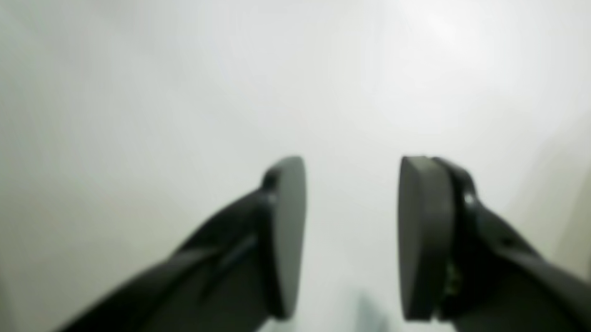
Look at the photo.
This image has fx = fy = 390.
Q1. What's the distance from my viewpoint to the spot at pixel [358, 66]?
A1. 0.187m.

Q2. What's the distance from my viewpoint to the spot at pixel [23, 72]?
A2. 0.228m.

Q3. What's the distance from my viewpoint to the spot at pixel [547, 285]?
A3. 0.058m.

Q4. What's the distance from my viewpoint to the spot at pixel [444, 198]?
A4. 0.083m.

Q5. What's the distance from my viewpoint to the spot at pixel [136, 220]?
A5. 0.192m.

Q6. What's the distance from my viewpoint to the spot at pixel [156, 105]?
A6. 0.206m.

